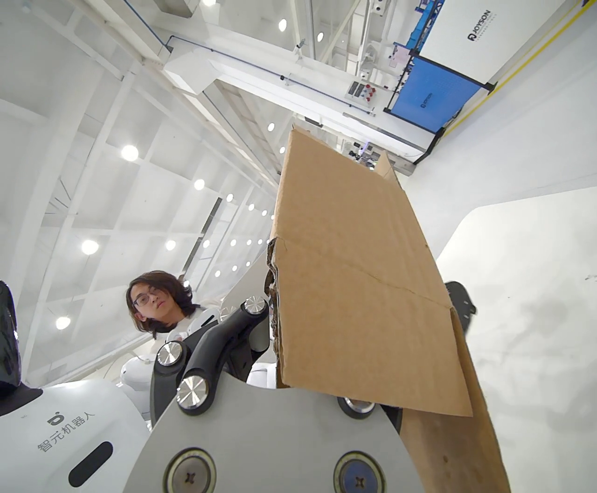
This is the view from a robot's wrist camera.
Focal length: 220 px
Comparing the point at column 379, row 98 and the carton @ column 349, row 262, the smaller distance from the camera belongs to the carton @ column 349, row 262.
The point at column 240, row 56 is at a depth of 3.10 m.
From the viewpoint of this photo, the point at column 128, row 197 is 3.34 m away.
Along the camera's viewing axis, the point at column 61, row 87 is 2.35 m out.
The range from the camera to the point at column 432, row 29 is 2.20 m.
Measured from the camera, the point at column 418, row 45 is 2.51 m away.
